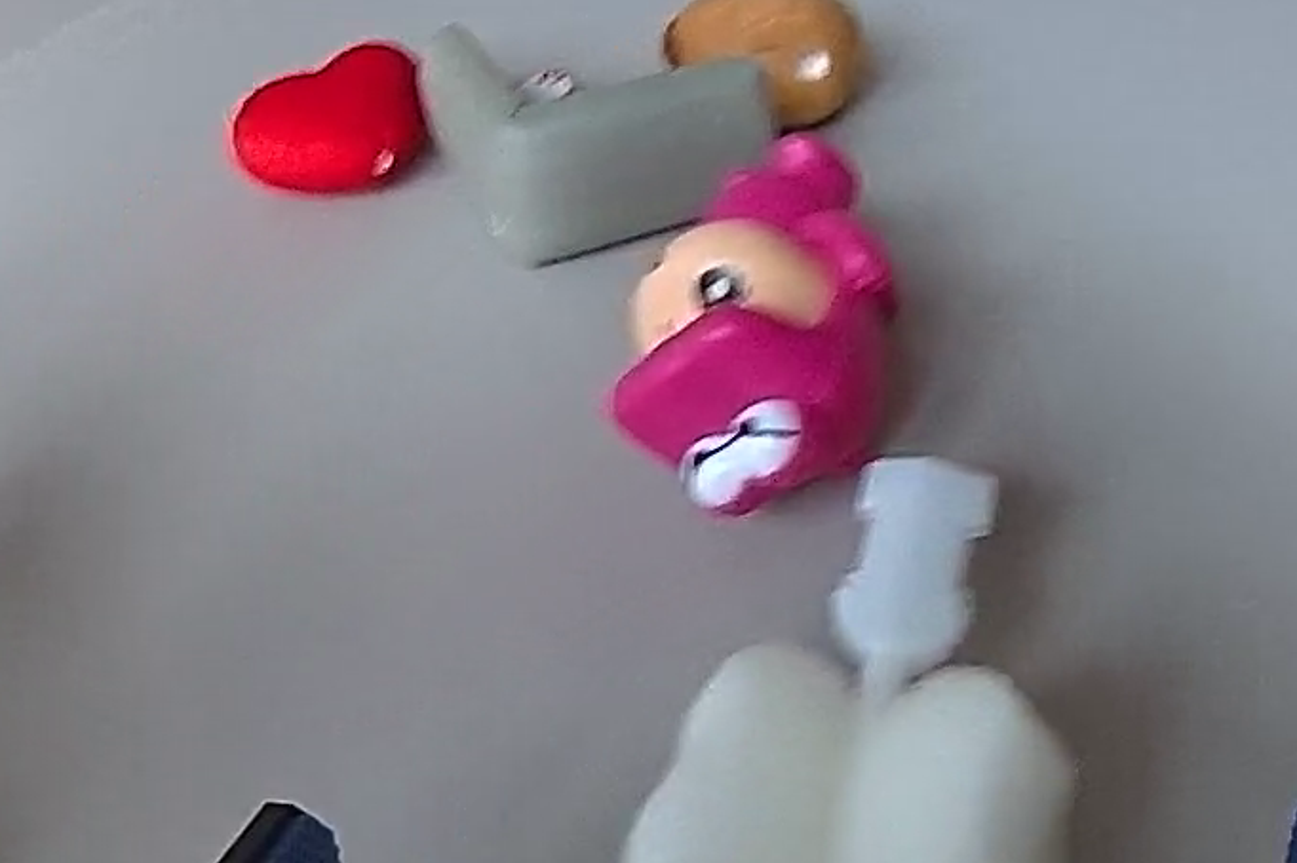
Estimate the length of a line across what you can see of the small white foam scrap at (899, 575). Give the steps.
Real size ≈ 1.6 cm
Endpoints: (850, 564), (970, 593)
Size in pixels = sqrt((970 - 850)^2 + (593 - 564)^2) = 123 px
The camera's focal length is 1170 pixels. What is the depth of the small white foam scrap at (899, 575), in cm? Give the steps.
Distance = focal length * real size / size in pixels = 1170 * 1.6 / 123 = 15.2 cm
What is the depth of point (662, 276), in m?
0.171
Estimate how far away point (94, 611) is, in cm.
17.6
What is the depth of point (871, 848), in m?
0.118
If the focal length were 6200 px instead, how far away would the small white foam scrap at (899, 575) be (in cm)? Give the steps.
Distance = focal length * real size / size in pixels = 6200 * 1.6 / 123 = 80.7 cm
